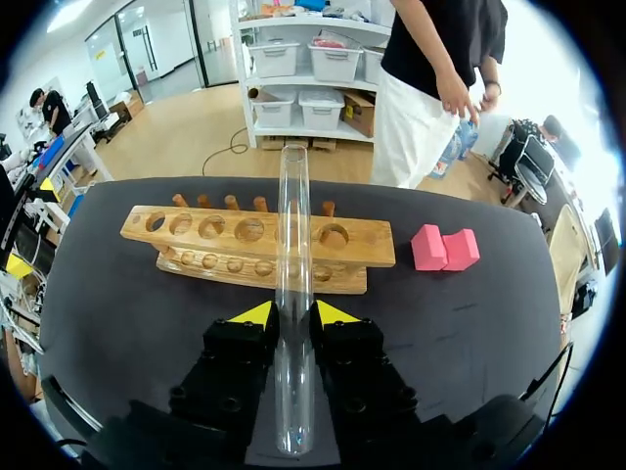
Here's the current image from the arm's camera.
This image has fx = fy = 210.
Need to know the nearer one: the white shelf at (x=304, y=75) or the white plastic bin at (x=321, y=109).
the white shelf
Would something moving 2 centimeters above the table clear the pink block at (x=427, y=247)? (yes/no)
no
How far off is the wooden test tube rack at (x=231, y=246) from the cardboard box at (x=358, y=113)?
145.1 centimeters
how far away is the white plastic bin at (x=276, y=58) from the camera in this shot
90.4 centimeters
